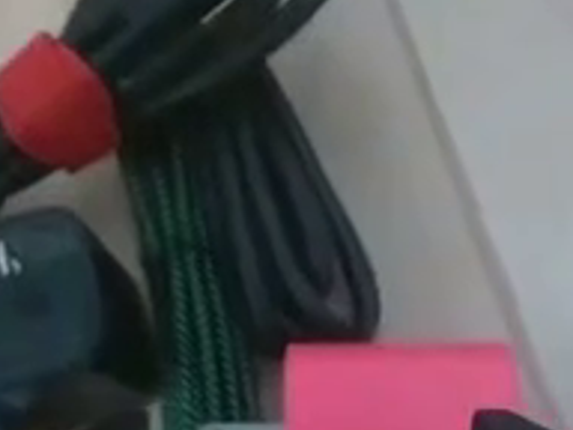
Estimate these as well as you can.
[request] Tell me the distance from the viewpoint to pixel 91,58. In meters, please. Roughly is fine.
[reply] 0.18 meters
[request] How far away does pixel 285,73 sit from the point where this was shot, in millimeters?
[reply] 223 millimeters
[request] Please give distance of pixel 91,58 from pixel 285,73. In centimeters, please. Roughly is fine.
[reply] 6 centimeters
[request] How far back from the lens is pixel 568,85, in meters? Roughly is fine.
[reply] 0.21 meters
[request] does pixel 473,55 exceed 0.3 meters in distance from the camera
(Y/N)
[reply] N
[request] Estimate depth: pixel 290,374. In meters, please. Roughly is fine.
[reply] 0.16 meters
